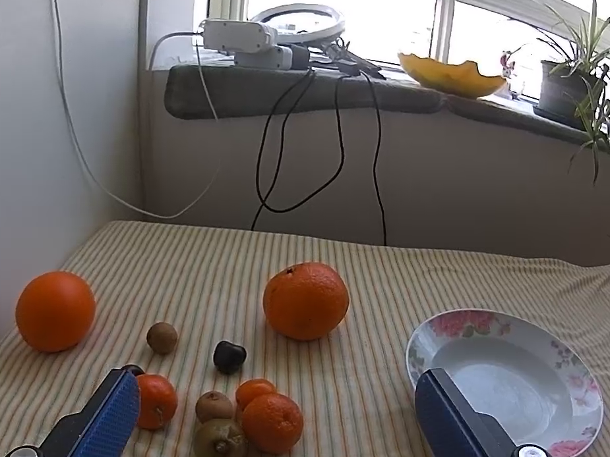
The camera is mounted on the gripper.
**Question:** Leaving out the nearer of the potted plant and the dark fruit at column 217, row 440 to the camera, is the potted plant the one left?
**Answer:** yes

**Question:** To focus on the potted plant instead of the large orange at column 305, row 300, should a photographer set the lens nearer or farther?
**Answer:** farther

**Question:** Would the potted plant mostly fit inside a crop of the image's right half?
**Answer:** yes

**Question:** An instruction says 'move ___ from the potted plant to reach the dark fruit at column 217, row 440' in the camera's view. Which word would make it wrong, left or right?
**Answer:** right

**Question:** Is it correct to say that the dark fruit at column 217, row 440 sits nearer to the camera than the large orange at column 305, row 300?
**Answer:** yes

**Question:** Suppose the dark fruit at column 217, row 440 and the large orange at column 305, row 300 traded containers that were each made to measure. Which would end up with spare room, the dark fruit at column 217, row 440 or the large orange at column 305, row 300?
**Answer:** the dark fruit

